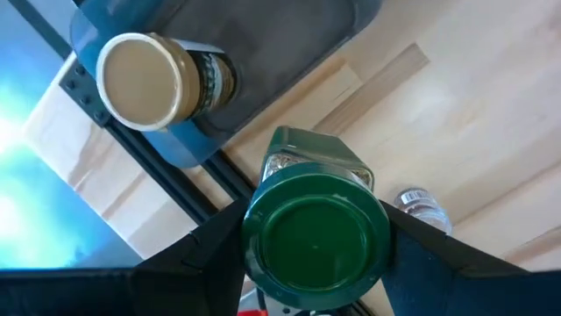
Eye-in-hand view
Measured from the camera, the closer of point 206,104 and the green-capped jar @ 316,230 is the green-capped jar @ 316,230.
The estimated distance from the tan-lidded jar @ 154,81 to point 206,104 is 4 centimeters.
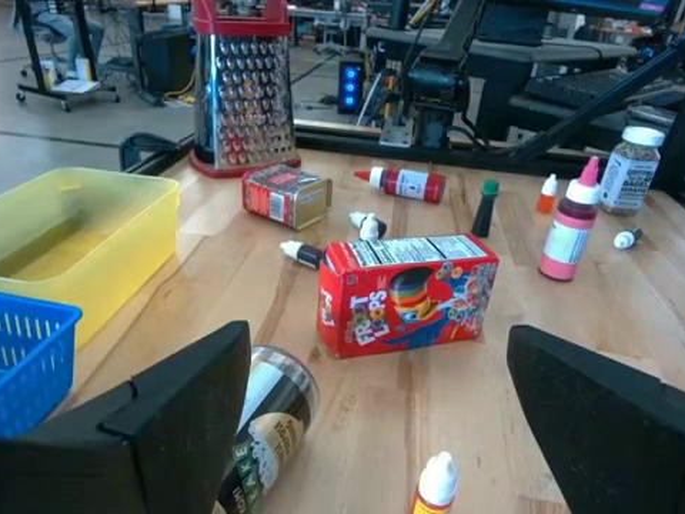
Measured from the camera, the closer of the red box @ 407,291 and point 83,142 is the red box @ 407,291.
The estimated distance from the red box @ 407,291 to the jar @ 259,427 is 13 centimeters.
